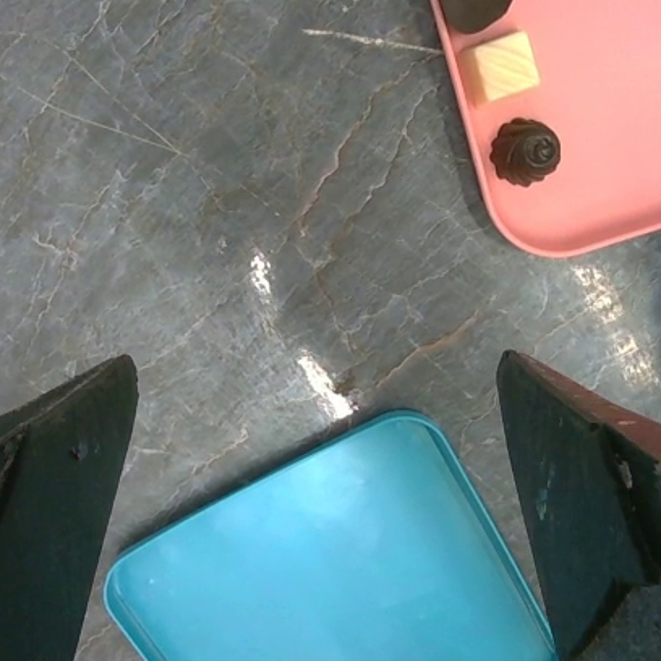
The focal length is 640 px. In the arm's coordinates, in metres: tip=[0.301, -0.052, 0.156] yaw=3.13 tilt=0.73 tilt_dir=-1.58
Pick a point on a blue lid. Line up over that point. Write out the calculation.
Blue lid: at (347, 562)
Going straight down, the gripper lands at: (323, 281)
Error right in the picture ≈ 0.011 m
Error up in the picture ≈ -0.143 m
Picture right, in the arm's axes = (cos(yaw), sin(yaw)) = (cos(3.13), sin(3.13)) = (-1.000, 0.012)
Picture up, in the arm's axes = (-sin(yaw), cos(yaw)) = (-0.012, -1.000)
Move = error right · picture right + error up · picture up = 0.011 · (-1.000, 0.012) + (-0.143) · (-0.012, -1.000) = (-0.009, 0.143) m
New position = tip + move = (0.301, -0.052) + (-0.009, 0.143) = (0.292, 0.091) m
Length of the move = √((-0.009)² + 0.143²) = 0.143 m
Lined up to begin with (within 0.02 m)? 0.143 ≥ 0.02, so no
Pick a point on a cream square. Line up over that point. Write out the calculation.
Cream square: at (507, 63)
Going straight down, the gripper lands at: (323, 281)
Error right in the picture ≈ 0.077 m
Error up in the picture ≈ 0.092 m
Picture right, in the arm's axes = (cos(yaw), sin(yaw)) = (cos(3.13), sin(3.13)) = (-1.000, 0.012)
Picture up, in the arm's axes = (-sin(yaw), cos(yaw)) = (-0.012, -1.000)
Move = error right · picture right + error up · picture up = 0.077 · (-1.000, 0.012) + 0.092 · (-0.012, -1.000) = (-0.078, -0.091) m
New position = tip + move = (0.301, -0.052) + (-0.078, -0.091) = (0.223, -0.143) m
Length of the move = √((-0.078)² + (-0.091)²) = 0.120 m
Lined up to begin with (within 0.02 m)? 0.120 ≥ 0.02, so no
